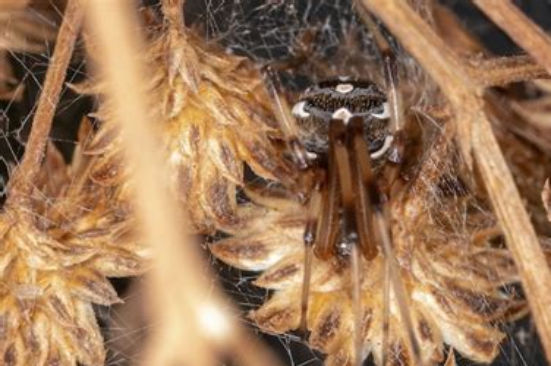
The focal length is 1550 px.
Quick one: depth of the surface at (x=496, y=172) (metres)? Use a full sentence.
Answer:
The surface at (x=496, y=172) is at a depth of 0.061 m.
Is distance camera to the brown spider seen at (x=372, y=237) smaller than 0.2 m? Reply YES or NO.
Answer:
YES.
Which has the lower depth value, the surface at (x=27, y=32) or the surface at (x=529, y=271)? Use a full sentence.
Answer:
The nearer to the camera, of the surface at (x=27, y=32) and the surface at (x=529, y=271), is the surface at (x=529, y=271).
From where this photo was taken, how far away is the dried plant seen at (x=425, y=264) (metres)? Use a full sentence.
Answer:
The range from the camera to the dried plant seen at (x=425, y=264) is 0.070 m.
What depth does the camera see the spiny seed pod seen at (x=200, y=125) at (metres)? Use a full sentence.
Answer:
The camera is separated from the spiny seed pod seen at (x=200, y=125) by 0.069 m.
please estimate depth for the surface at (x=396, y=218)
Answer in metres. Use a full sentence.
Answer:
Judging by eye, the surface at (x=396, y=218) is 0.072 m from the camera.
